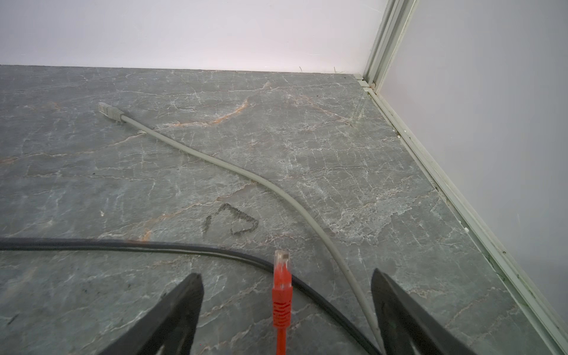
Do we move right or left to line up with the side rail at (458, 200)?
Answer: Right.
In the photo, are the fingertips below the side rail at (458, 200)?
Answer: Yes.
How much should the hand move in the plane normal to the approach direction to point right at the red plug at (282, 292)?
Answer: 0.2 cm left / 3.7 cm down.
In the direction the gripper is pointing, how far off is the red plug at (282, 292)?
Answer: 2.1 cm.
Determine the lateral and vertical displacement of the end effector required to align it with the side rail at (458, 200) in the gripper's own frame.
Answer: 20.2 cm right / 4.6 cm down.
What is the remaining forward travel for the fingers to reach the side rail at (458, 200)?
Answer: 12.9 cm.
